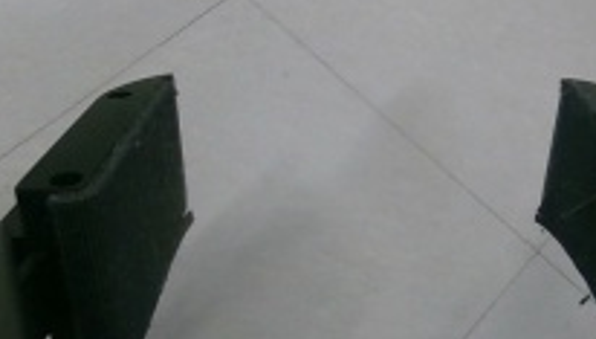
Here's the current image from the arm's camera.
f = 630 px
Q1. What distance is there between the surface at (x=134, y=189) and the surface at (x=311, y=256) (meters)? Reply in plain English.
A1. The surface at (x=311, y=256) lies at a distance from the surface at (x=134, y=189) of about 0.051 m.

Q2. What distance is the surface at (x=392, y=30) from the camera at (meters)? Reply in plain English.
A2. From the lens, the surface at (x=392, y=30) is about 0.155 m away.

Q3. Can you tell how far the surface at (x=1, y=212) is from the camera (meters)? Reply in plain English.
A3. The surface at (x=1, y=212) appears at a camera distance of 0.127 m.

